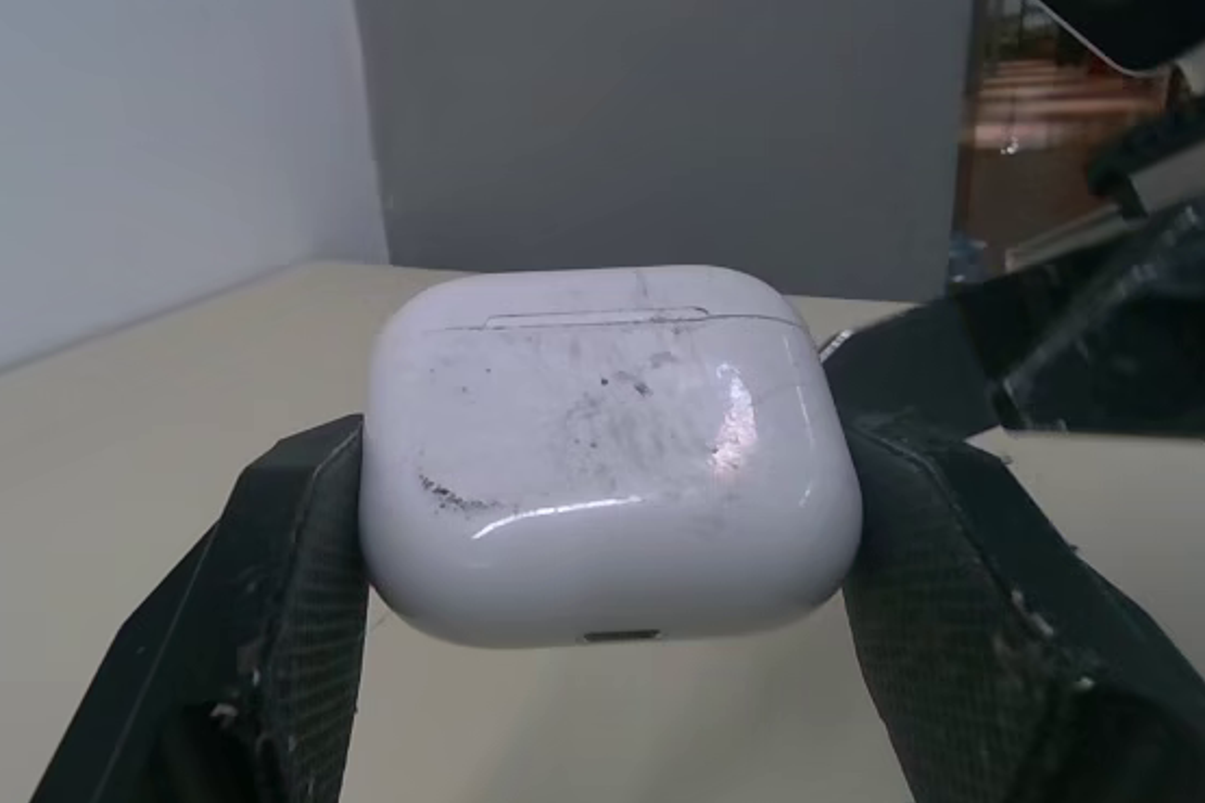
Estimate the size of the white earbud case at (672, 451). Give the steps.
Real size ≈ 4.9 cm
Edge pixels: (364, 468), (845, 443)
Apparent size = √((845 − 364)² + (468 − 443)²) = 482 px
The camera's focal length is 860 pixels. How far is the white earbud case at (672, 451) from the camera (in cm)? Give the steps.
Distance = focal length × real size / apparent size = 860 × 4.9 / 482 = 8.7 cm
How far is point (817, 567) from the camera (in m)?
0.081
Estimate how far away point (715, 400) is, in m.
0.089
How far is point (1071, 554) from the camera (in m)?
0.065
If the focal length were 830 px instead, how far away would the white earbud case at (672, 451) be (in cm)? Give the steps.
Distance = focal length × real size / apparent size = 830 × 4.9 / 482 = 8.4 cm
